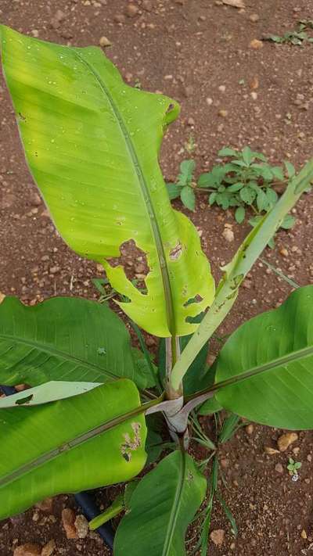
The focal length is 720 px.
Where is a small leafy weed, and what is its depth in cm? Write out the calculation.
Location: (235, 185)
Opposite edges: (167, 184), (286, 185)
Apparent size = √((286 − 167)² + (185 − 184)²) = 119 px
Physical size ≈ 14.7 cm
Depth = focal length × physical size ÷ apparent size = 720 × 14.7 ÷ 119 = 88.9 cm
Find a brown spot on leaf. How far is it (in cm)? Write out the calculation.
Location: (131, 442)
Opposite edges: (124, 459), (138, 423)
Apparent size = √((138 − 124)² + (459 − 423)²) = 39 px
Physical size ≈ 3.0 cm
Depth = focal length × physical size ÷ apparent size = 720 × 3.0 ÷ 39 = 55.4 cm
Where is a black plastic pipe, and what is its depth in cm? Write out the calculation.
Location: (92, 514)
Opposite edges: (80, 493), (112, 548)
Apparent size = √((112 − 80)² + (548 − 493)²) = 64 px
Physical size ≈ 6.2 cm
Depth = focal length × physical size ÷ apparent size = 720 × 6.2 ÷ 64 = 69.8 cm
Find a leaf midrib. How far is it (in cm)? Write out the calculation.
Location: (145, 199)
Opposite edges: (77, 53), (174, 335)
Apparent size = √((174 − 77)² + (335 − 53)²) = 298 px
Physical size ≈ 24.8 cm
Depth = focal length × physical size ÷ apparent size = 720 × 24.8 ÷ 298 = 59.9 cm
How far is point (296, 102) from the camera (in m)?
1.000
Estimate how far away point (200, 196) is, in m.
0.920
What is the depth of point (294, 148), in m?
0.964
